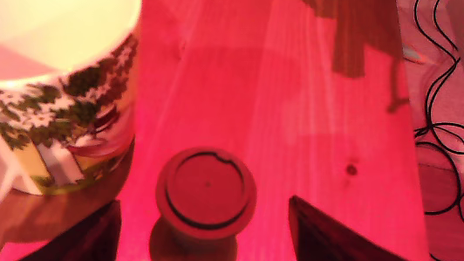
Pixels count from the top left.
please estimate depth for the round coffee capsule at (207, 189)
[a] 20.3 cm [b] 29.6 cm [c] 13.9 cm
[c]
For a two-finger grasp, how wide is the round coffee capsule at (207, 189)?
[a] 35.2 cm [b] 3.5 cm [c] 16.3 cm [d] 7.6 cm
[b]
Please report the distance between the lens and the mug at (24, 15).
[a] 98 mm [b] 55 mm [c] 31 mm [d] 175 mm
[d]
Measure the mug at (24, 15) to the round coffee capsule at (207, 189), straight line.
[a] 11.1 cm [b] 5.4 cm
[a]
